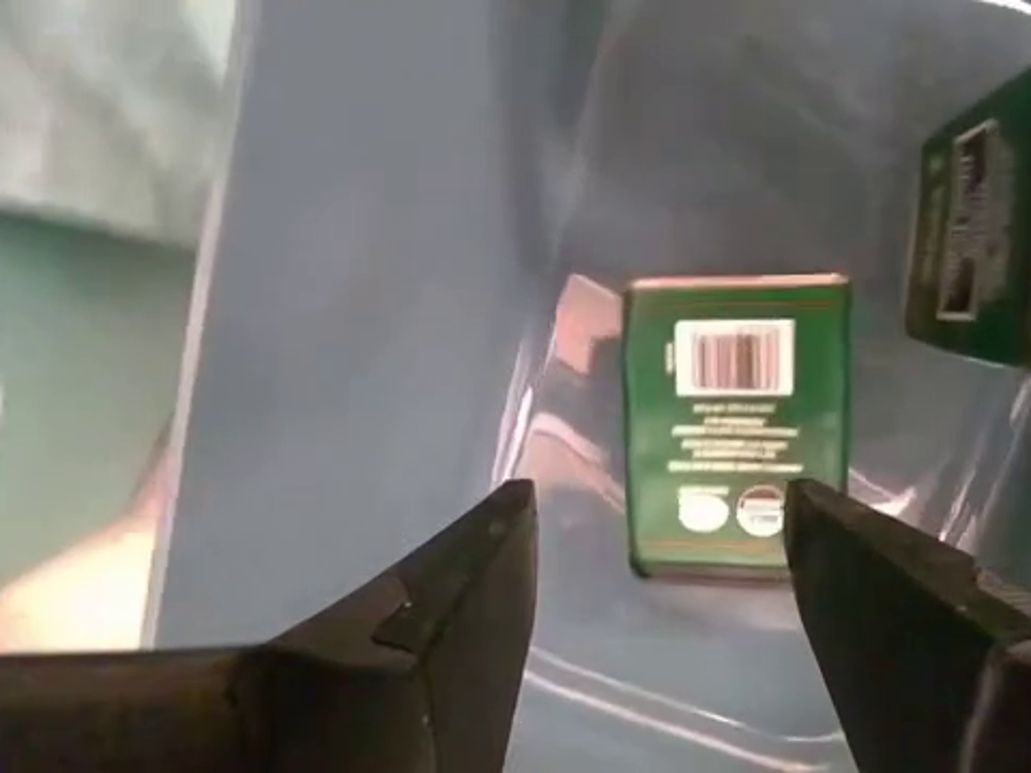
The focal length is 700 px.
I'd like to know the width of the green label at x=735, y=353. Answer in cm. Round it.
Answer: Roughly 6 centimetres.
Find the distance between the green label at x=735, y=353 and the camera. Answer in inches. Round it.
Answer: Roughly 7 inches.
